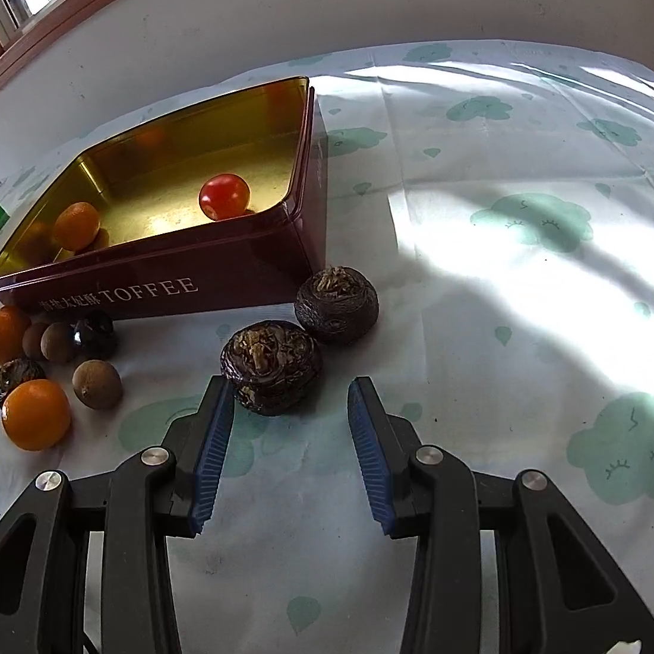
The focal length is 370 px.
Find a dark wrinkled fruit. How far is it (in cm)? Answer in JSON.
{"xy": [272, 362], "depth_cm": 12.5}
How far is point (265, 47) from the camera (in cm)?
52.5
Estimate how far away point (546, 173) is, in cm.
17.4
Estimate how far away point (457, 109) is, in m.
0.25
